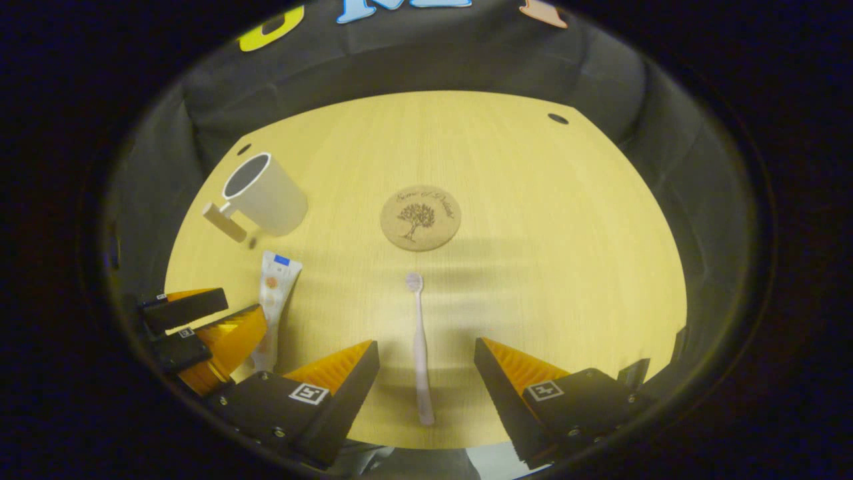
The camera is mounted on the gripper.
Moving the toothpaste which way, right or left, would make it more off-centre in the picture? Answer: Left
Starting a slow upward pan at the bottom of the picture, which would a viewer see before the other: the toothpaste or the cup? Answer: The toothpaste
